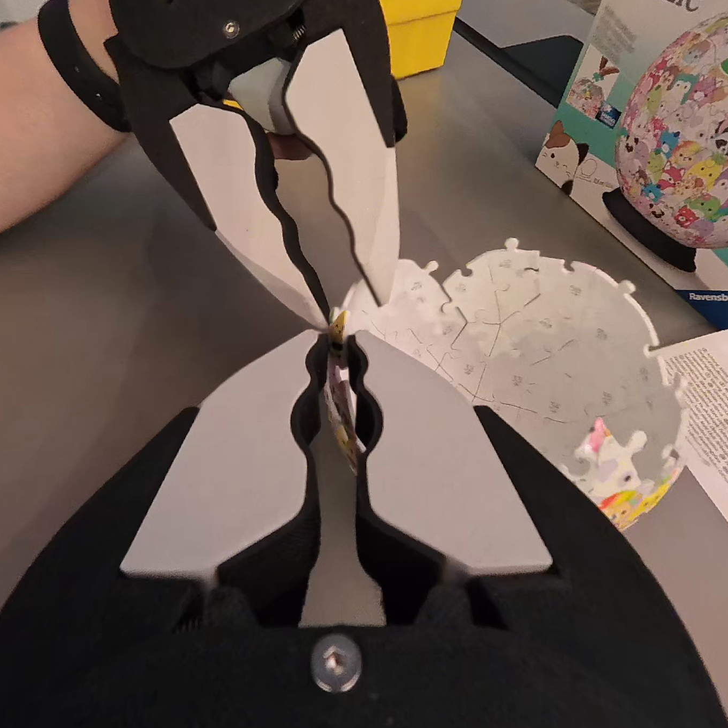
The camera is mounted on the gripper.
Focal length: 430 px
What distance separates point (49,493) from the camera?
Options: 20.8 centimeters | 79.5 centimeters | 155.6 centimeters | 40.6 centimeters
20.8 centimeters
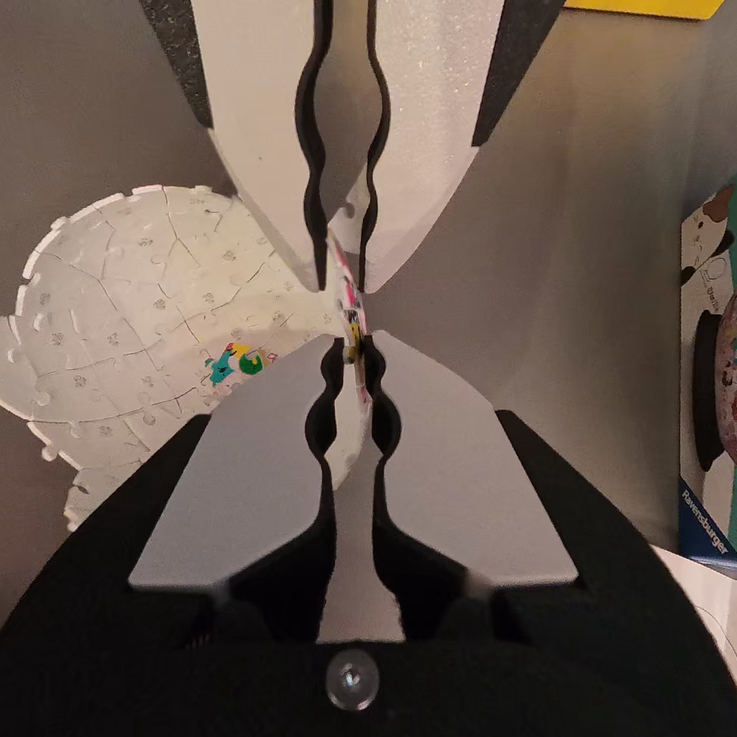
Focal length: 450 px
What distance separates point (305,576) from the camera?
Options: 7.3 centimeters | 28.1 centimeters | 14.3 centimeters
7.3 centimeters
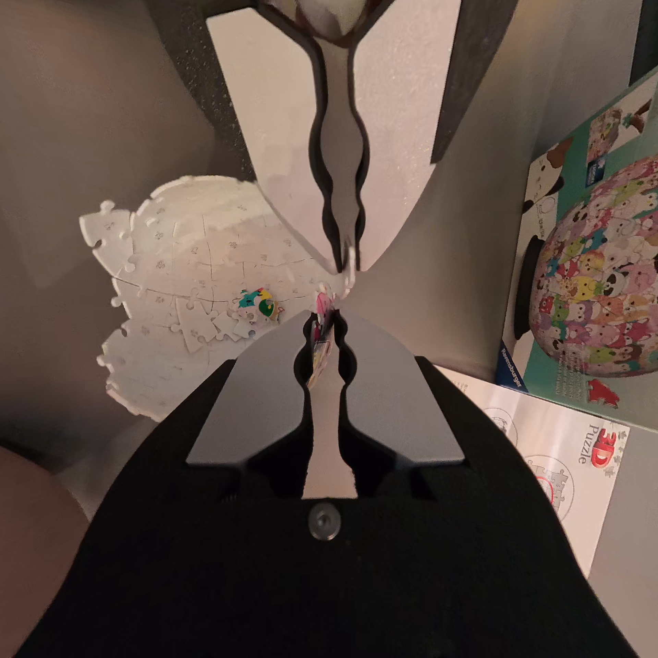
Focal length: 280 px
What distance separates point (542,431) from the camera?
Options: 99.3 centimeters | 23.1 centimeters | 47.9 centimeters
23.1 centimeters
